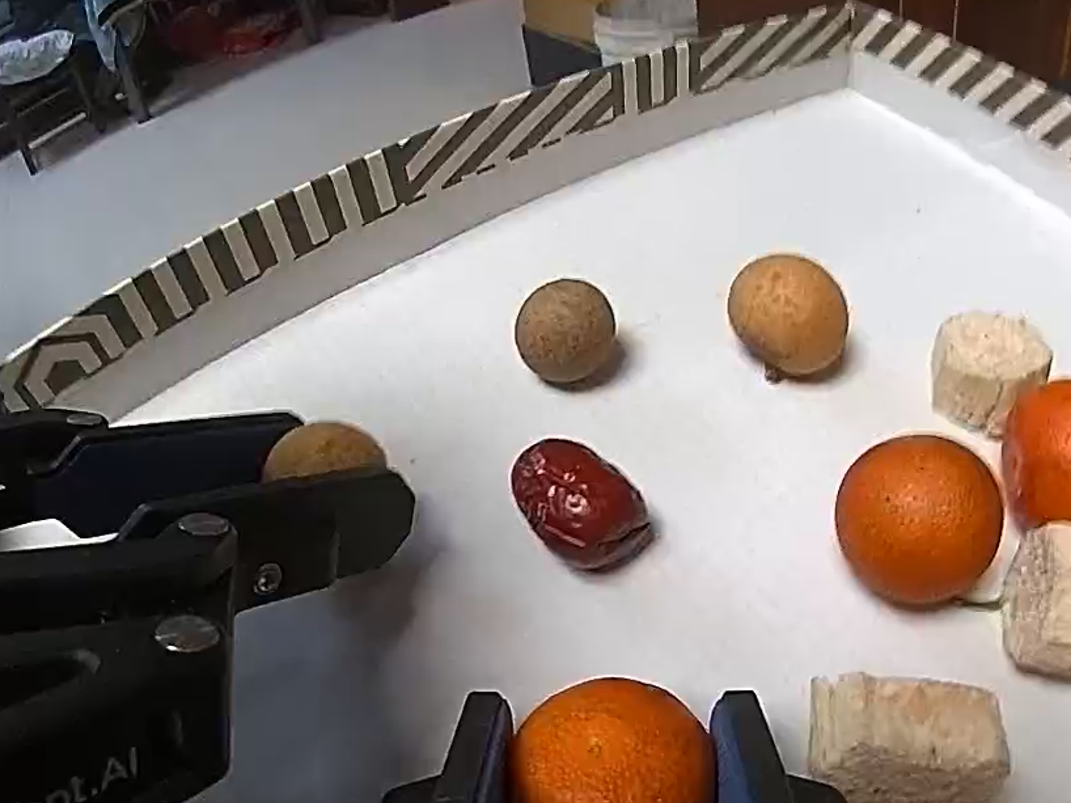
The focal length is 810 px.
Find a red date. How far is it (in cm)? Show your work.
Pixel: (580, 504)
Edges: (524, 450), (632, 558)
Size in pixels = sqrt((632 - 524)^2 + (558 - 450)^2) = 153 px
True size: about 2.9 cm
Depth = focal length * true size / size in pixels = 810 * 2.9 / 153 = 15.4 cm
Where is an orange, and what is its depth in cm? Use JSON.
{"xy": [608, 781], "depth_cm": 10.8}
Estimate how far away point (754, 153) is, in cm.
24.1
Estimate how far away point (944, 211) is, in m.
0.220
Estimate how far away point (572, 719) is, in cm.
11.4
